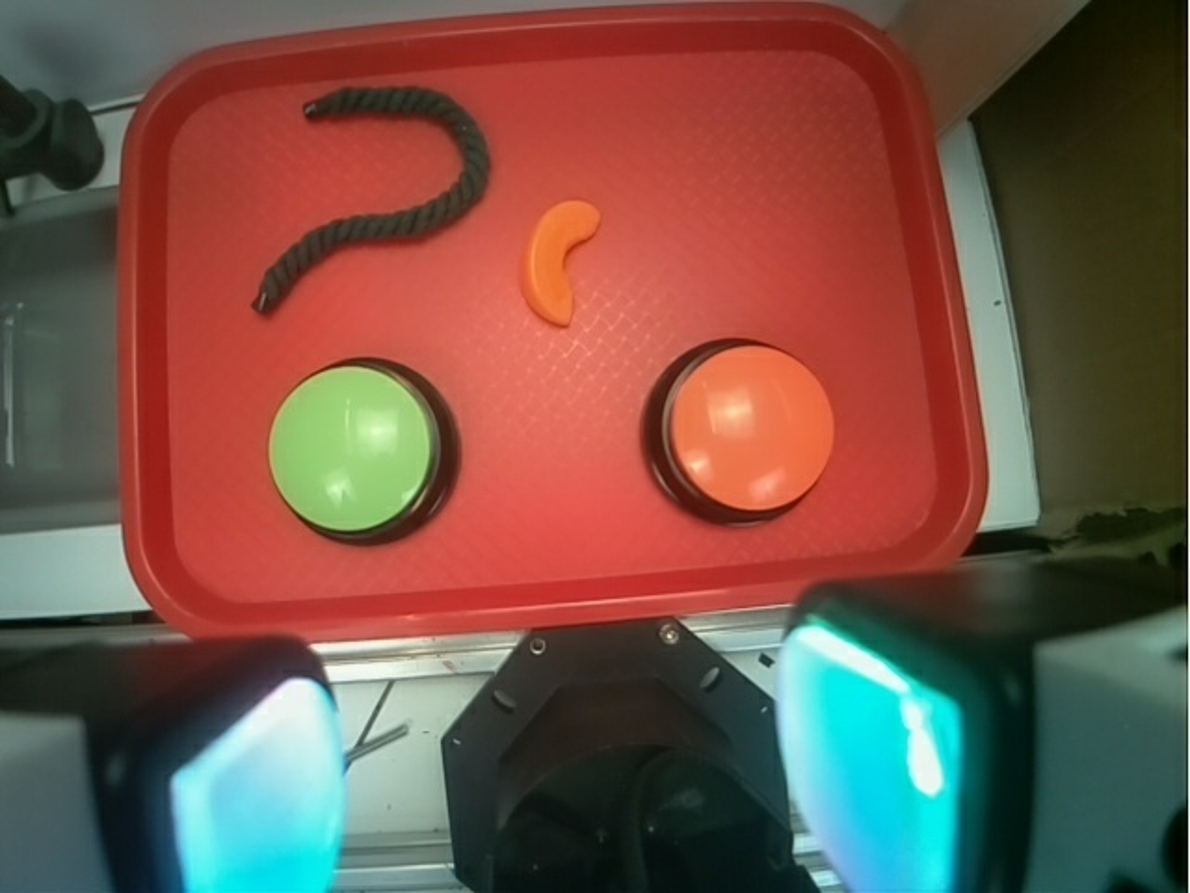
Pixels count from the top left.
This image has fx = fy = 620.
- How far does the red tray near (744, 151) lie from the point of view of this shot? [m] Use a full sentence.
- The red tray near (744, 151) appears at a camera distance of 0.30 metres.
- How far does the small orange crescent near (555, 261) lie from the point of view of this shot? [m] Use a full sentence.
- The small orange crescent near (555, 261) appears at a camera distance of 0.28 metres.
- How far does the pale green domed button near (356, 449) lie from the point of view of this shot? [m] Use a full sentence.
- The pale green domed button near (356, 449) appears at a camera distance of 0.25 metres.
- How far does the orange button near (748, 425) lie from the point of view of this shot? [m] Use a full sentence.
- The orange button near (748, 425) appears at a camera distance of 0.25 metres.
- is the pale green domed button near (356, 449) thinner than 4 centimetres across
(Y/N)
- N
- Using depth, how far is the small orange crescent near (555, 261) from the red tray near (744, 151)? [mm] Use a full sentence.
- A straight line from the small orange crescent near (555, 261) to the red tray near (744, 151) would be 115 millimetres long.
